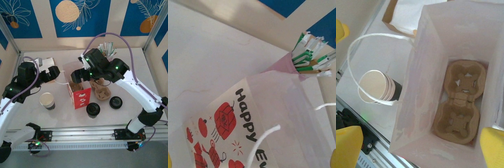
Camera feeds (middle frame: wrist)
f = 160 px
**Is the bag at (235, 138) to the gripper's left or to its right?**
left

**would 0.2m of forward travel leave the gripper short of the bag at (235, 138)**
No

